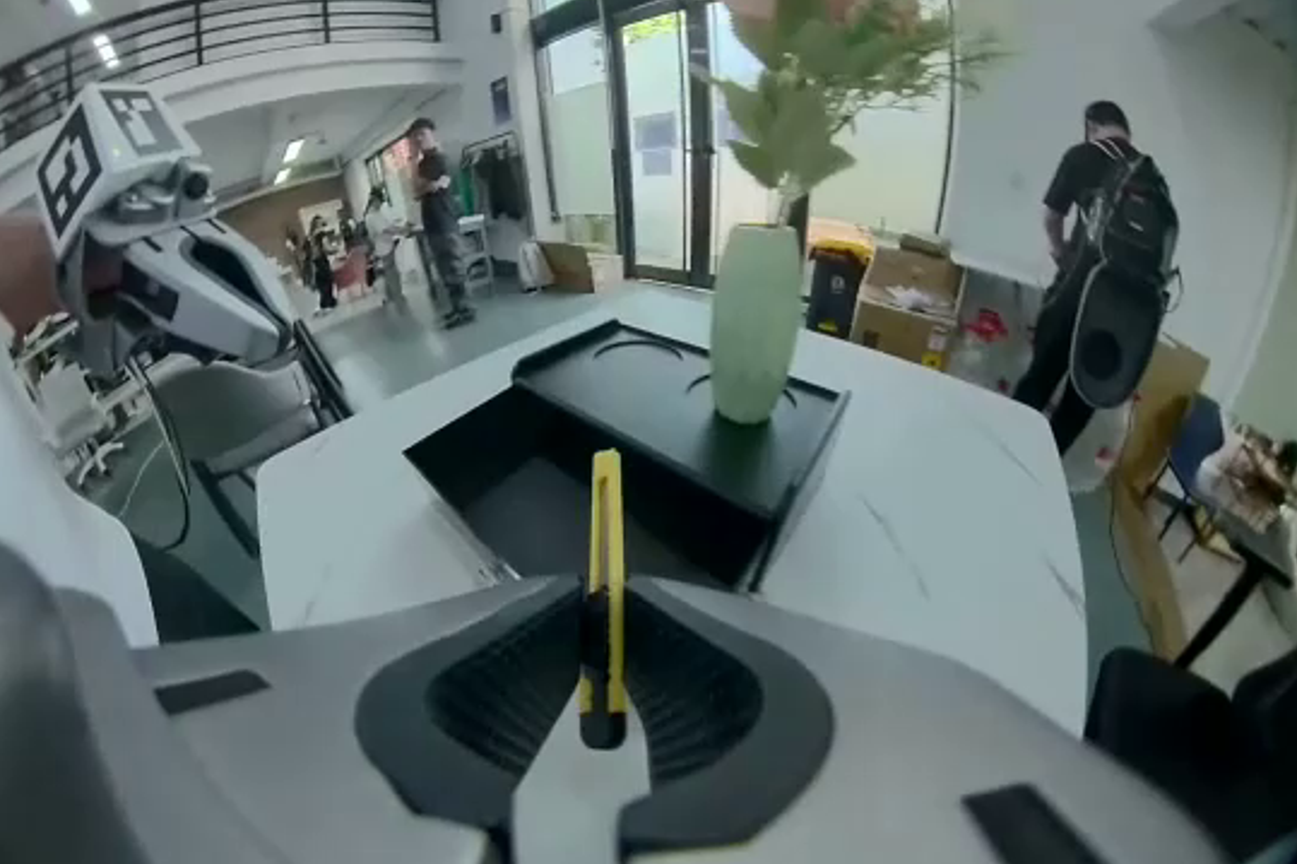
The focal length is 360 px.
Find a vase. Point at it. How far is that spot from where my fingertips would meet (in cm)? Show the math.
Where the fingertips would meet: pixel (587, 572), depth ≈ 10.7 cm
Vase: pixel (754, 314), depth ≈ 20.1 cm
Forward = object depth - fingertip depth = 20.1 - 10.7 = 9.4 cm
Right of the fingertips ≈ 9.1 cm
Down from the fingertips ≈ -10.4 cm
Distance = √(forward² + right² + down²) = √(9.4² + 9.1² + (-10.4)²) = 16.7 cm
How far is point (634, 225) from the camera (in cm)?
325.4
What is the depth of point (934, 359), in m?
1.36
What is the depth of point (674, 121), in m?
2.52
